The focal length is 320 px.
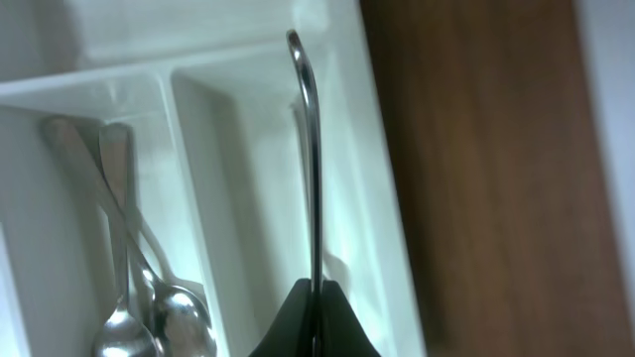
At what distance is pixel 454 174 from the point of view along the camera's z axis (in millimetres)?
256

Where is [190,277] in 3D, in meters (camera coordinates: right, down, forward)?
(-0.088, 0.071, 0.226)

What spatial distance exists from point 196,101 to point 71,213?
115 millimetres

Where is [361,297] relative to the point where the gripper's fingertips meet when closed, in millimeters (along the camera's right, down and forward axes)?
(33, 51, 133)

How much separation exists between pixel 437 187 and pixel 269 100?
0.146m

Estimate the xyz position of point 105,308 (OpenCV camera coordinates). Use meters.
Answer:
(-0.144, 0.091, 0.219)

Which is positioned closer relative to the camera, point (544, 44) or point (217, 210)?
point (217, 210)

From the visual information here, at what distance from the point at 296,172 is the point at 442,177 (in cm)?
11.6

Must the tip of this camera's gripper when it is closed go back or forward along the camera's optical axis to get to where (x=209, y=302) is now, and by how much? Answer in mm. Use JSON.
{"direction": "forward", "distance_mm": 93}

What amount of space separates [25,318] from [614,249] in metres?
0.428

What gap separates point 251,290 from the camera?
23.1 cm

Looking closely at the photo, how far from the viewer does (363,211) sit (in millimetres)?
200

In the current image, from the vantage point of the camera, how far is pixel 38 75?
209mm

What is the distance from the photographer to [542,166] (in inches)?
10.48

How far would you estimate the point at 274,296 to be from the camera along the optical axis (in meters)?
0.233

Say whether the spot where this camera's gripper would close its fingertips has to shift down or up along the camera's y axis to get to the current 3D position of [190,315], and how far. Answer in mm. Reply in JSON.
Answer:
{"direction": "down", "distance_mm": 58}

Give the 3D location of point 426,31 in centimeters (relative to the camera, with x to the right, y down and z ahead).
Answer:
(8.9, -11.6, 25.5)

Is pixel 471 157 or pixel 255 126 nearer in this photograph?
pixel 255 126

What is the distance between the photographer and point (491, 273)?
0.849 ft

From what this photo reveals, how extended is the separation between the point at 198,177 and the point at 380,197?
112 mm

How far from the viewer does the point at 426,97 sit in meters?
0.254

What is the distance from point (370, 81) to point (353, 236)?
10.3 cm

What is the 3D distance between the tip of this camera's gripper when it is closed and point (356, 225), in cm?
12.2

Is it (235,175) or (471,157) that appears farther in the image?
(471,157)

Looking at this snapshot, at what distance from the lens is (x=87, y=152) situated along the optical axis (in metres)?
0.217
